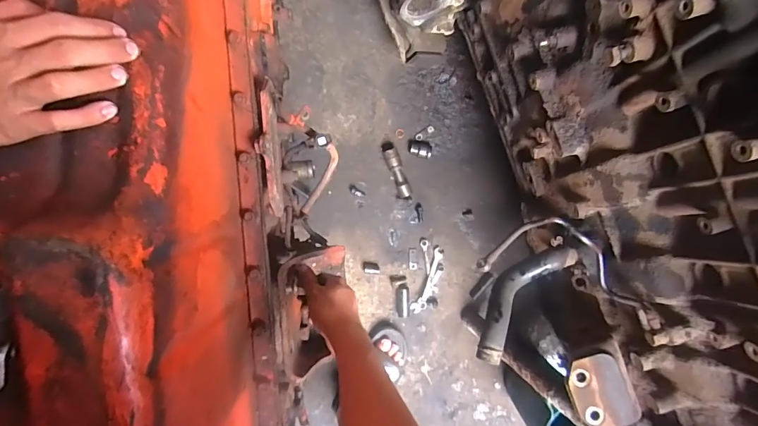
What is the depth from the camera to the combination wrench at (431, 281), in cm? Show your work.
Edges: (436, 244), (425, 308)
Physical size across the line of sight ≈ 17.4 cm
Apparent size = sqrt((436 - 425)^2 + (308 - 244)^2) = 65 px
Focal length ≈ 400 px
Depth = focal length * physical size / apparent size = 400 * 17.4 / 65 = 107.1 cm
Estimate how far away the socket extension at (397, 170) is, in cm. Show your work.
Edges: (385, 140), (406, 200)
Physical size across the line of sight ≈ 16.2 cm
Apparent size = sqrt((406 - 385)^2 + (200 - 140)^2) = 64 px
Depth = focal length * physical size / apparent size = 400 * 16.2 / 64 = 101.2 cm
